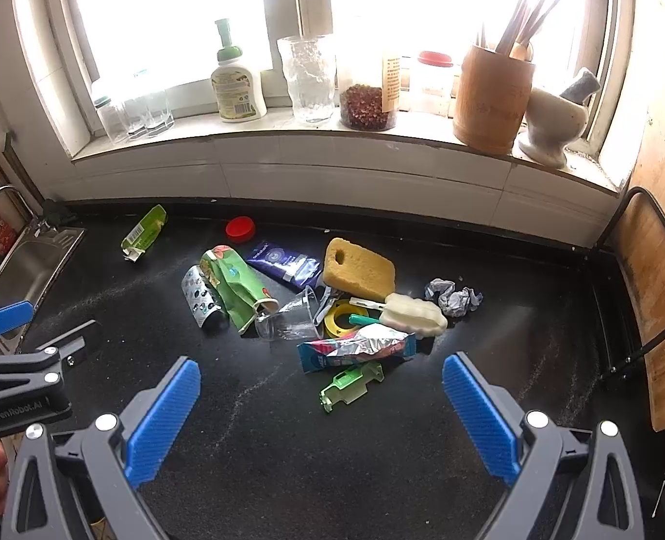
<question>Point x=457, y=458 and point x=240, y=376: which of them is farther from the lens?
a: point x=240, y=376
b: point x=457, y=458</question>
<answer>a</answer>
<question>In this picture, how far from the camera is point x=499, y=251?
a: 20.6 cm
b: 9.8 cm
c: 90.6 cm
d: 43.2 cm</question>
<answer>d</answer>
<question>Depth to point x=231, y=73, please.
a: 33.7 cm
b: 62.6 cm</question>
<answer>a</answer>
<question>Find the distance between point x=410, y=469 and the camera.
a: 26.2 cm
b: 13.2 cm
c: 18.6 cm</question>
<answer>a</answer>
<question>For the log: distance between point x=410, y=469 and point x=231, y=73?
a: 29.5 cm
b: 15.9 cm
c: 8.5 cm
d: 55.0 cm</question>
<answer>d</answer>
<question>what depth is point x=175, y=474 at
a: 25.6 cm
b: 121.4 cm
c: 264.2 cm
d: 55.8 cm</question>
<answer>a</answer>
